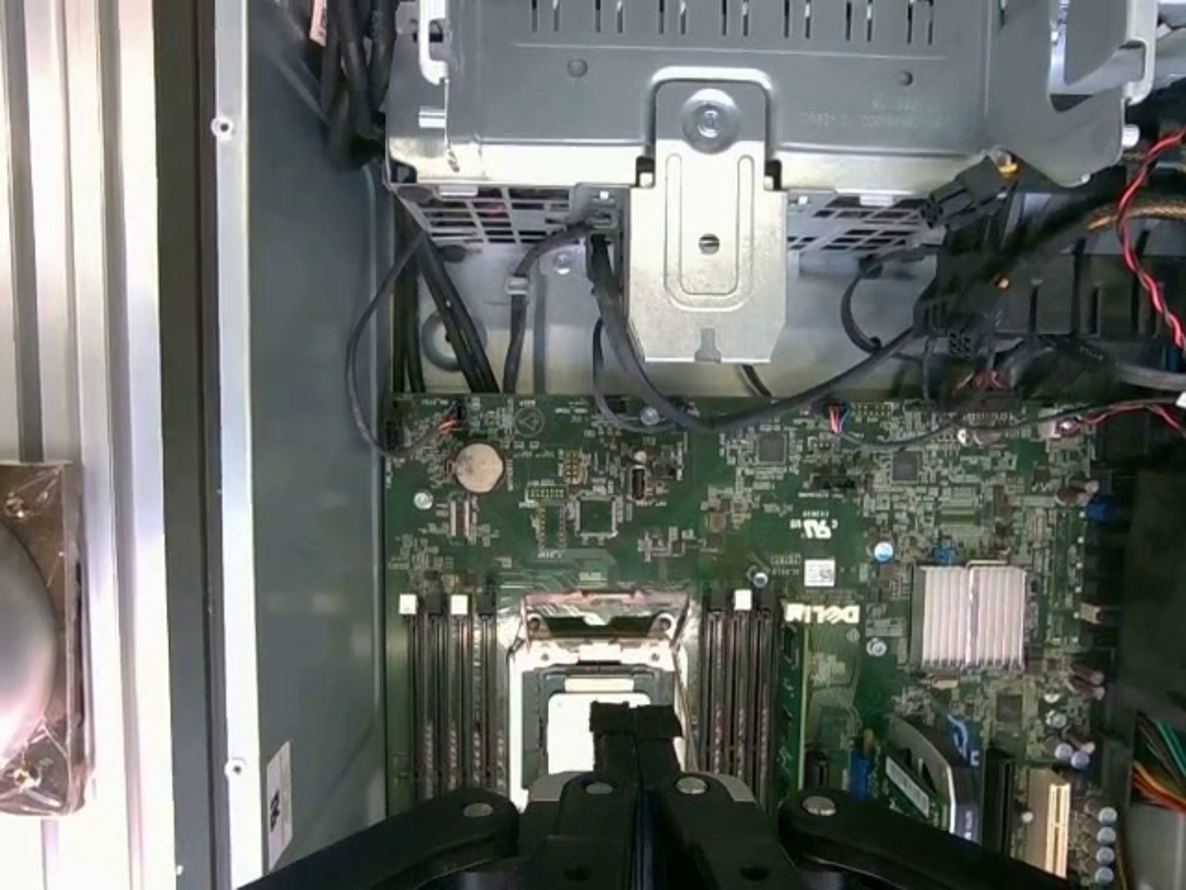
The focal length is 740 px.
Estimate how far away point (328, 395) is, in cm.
24.2
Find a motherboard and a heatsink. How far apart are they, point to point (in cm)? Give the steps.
Motherboard: pixel (849, 612), depth ~ 32.0 cm
Heatsink: pixel (970, 607), depth ~ 31.2 cm
Offset across the image ~ 5.0 cm
Depth offset = 32.0 - 31.2 = 0.8 cm
Straight-line distance = sqrt(offset across the image**2 + depth offset**2) = sqrt(5.0**2 + 0.8**2) = 5.1 cm
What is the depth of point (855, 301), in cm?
32.5
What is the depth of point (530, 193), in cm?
23.7
